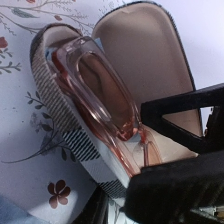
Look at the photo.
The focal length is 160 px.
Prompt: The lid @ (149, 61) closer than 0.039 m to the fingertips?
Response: Nope

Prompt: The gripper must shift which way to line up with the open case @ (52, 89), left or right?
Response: left

